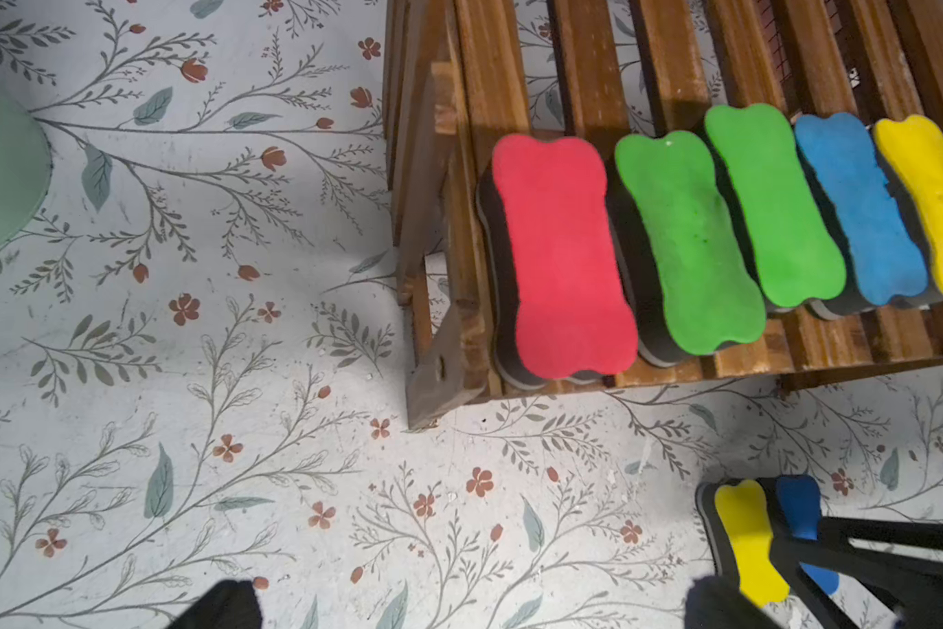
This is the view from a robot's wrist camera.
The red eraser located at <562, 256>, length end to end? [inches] 2.6
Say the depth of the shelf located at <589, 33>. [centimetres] 18.2
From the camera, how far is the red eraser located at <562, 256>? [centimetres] 13.1
